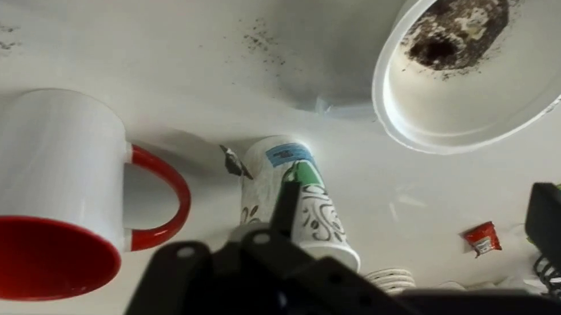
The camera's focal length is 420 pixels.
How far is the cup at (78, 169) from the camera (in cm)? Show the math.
Real span ≈ 12.8 cm
Opposite edges: (78, 93), (78, 294)
Span in the image = 294 − 93 = 201 px
Distance = focal length × real span / span in the image = 420 × 12.8 / 201 = 26.7 cm
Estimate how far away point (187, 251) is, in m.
0.106
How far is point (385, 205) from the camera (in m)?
0.453
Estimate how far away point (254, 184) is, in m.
0.314
